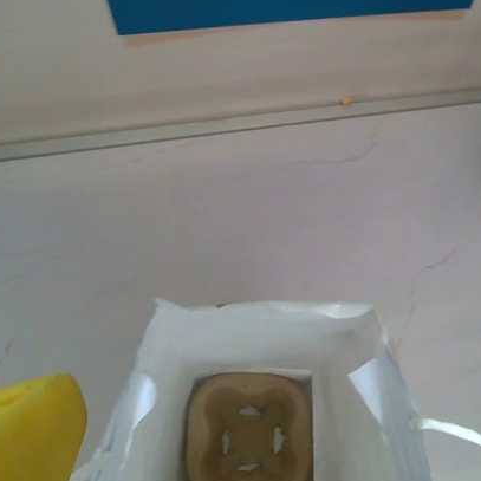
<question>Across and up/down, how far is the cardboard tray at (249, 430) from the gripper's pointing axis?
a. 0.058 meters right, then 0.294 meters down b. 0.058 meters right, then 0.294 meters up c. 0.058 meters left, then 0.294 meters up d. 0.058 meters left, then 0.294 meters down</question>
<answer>d</answer>
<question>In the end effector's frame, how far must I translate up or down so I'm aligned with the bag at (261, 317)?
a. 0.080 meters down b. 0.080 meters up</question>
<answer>a</answer>
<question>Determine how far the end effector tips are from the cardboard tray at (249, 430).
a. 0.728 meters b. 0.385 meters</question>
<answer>b</answer>
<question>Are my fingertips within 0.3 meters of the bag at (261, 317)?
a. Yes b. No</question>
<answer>a</answer>
